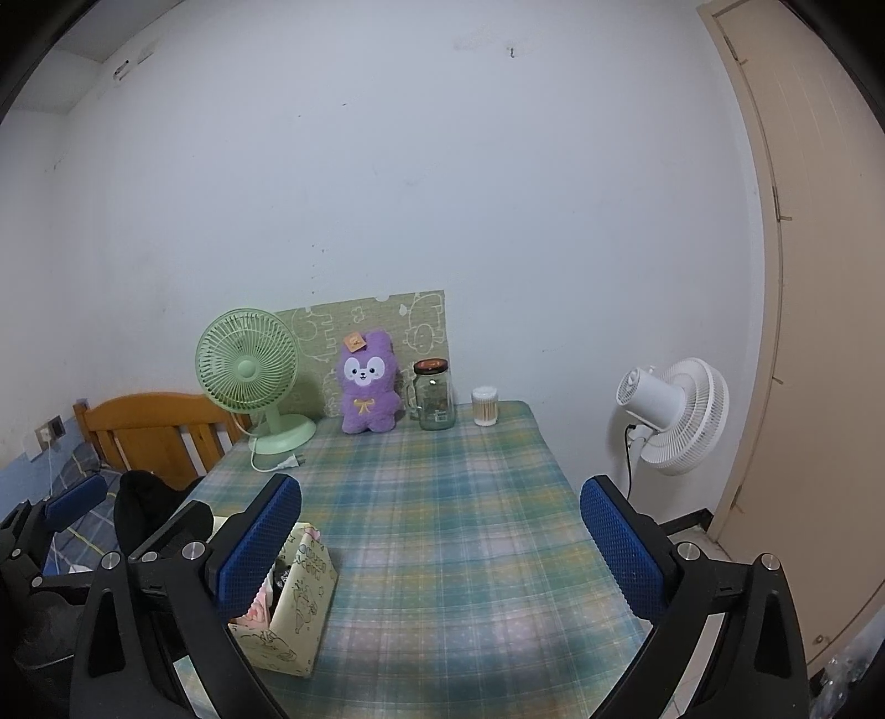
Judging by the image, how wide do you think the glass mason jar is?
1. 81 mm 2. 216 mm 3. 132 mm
1. 81 mm
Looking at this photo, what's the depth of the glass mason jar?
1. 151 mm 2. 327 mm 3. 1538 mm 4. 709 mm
4. 709 mm
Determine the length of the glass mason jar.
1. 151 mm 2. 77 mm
1. 151 mm
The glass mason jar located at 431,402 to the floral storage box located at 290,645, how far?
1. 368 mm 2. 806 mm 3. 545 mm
3. 545 mm
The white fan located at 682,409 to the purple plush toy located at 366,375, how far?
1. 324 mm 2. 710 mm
2. 710 mm
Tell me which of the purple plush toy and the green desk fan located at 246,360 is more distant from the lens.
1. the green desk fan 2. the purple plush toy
2. the purple plush toy
